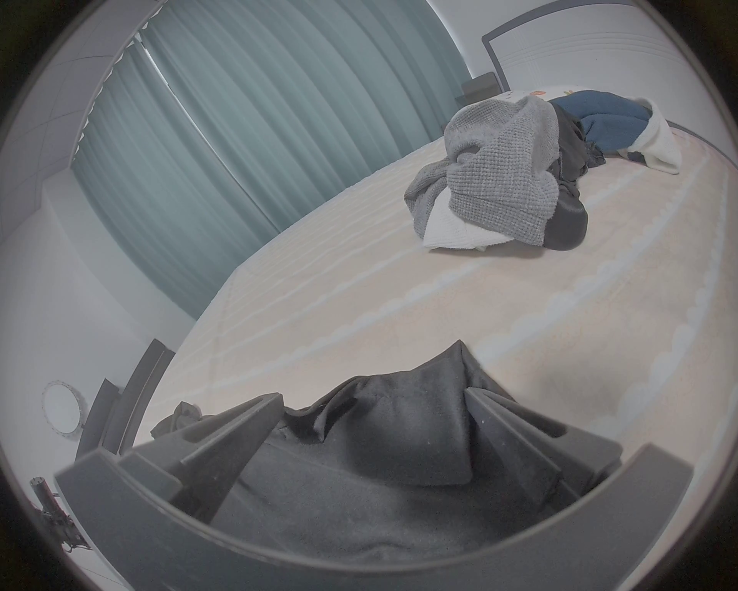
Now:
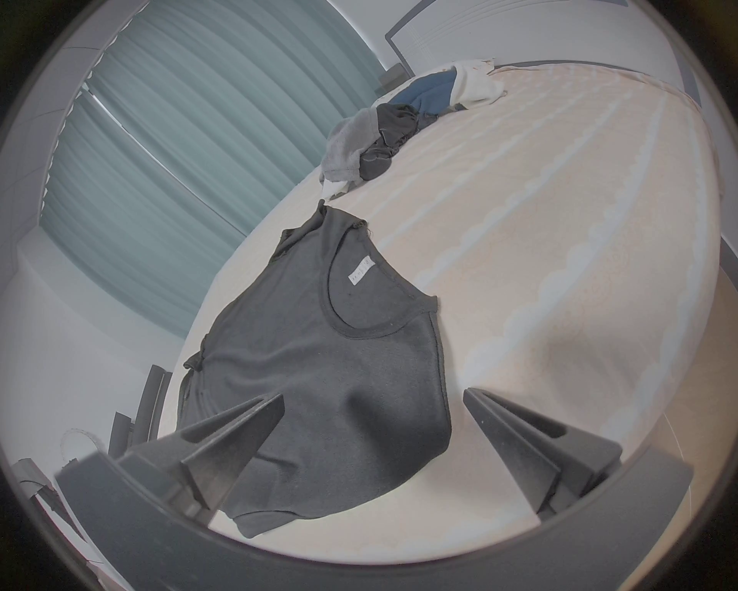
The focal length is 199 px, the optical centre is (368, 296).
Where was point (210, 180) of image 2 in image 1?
[250, 160]
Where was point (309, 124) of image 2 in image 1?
[376, 120]
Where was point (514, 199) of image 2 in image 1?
out of view
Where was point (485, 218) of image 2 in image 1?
out of view
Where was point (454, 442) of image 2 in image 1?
out of view
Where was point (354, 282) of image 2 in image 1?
out of view
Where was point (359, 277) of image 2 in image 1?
out of view
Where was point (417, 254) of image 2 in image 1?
out of view
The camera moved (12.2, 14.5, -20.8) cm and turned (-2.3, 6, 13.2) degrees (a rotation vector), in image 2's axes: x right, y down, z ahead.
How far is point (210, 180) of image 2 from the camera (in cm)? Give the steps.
Same point in image 1: (250, 160)
Lens distortion: too large to triangulate
Depth by eye ≈ 109.0 cm
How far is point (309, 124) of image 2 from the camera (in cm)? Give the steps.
Same point in image 1: (376, 120)
Lens distortion: too large to triangulate
Depth by eye ≈ 110.3 cm
